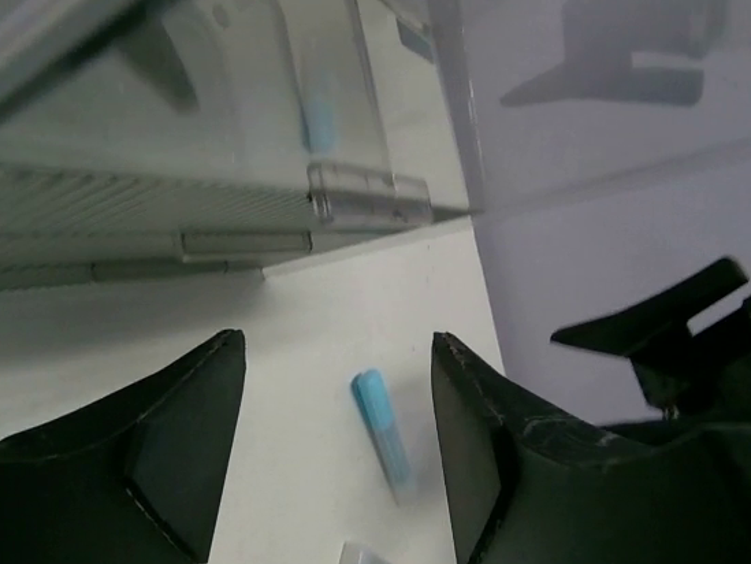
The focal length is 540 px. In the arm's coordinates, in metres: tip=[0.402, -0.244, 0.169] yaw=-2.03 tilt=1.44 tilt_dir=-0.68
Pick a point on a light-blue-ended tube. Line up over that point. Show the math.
Light-blue-ended tube: pixel (370, 388)
Where the gripper would land: (38, 404)
Error right in the image ≈ 0.240 m
Error up in the image ≈ 0.055 m
Image right, in the arm's axes = (cos(yaw), sin(yaw)) = (cos(-2.03), sin(-2.03)) = (-0.443, -0.896)
Image up, in the arm's axes = (-sin(yaw), cos(yaw)) = (0.896, -0.443)
Move = error right * image right + error up * image up = 0.240 * (-0.443, -0.896) + 0.055 * (0.896, -0.443) = (-0.057, -0.239) m
Goal = tip + move = (0.402, -0.244) + (-0.057, -0.239) = (0.345, -0.483) m
Distance to move = sqrt((-0.057)^2 + (-0.239)^2) = 0.246 m
Lined up before the move (within 0.02 m)? 0.246 >= 0.02, so no
